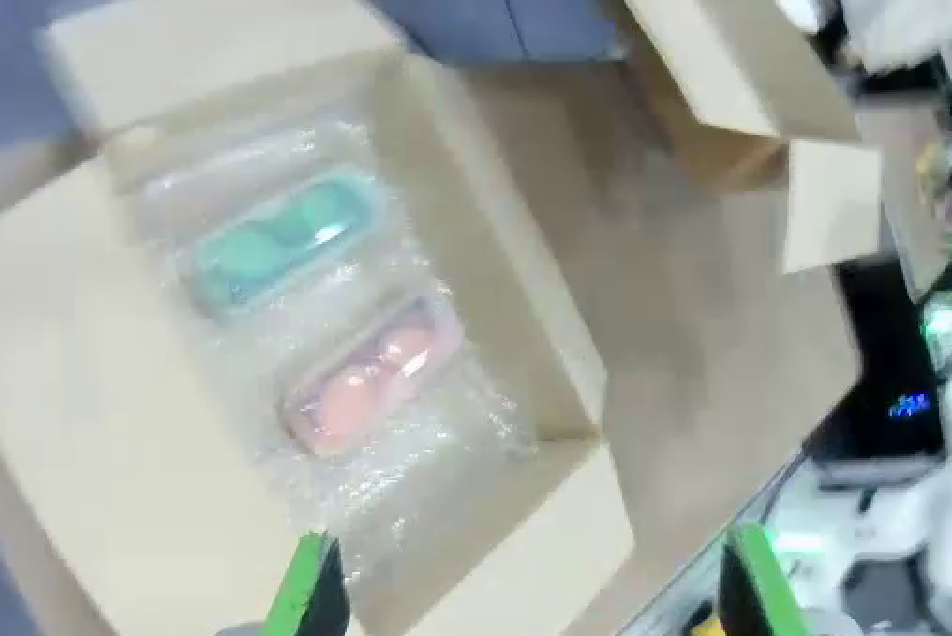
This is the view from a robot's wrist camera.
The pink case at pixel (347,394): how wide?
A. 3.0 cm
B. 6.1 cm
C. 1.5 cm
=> B.
